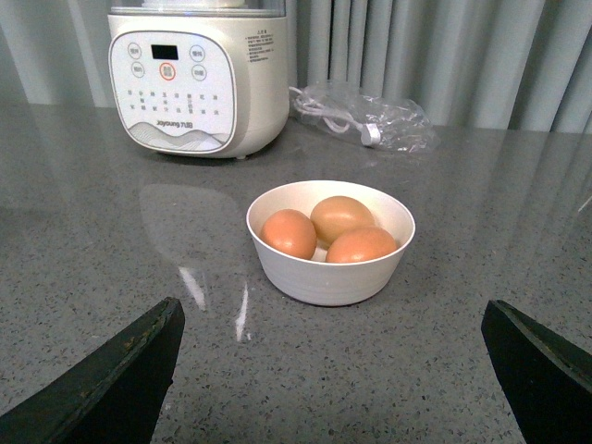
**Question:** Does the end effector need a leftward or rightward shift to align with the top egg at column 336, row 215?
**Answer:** right

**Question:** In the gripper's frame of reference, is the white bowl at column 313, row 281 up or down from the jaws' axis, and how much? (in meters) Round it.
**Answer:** down: 0.07

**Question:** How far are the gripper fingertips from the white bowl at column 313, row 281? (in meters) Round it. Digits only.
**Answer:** 0.13

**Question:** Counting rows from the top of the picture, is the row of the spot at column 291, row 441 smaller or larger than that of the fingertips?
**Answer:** larger

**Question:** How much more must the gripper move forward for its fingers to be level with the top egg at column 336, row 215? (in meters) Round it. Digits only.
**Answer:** 0.17

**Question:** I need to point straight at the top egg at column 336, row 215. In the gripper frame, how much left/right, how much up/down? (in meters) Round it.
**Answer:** right: 0.02 / down: 0.06

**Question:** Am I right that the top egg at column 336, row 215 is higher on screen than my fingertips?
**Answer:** yes

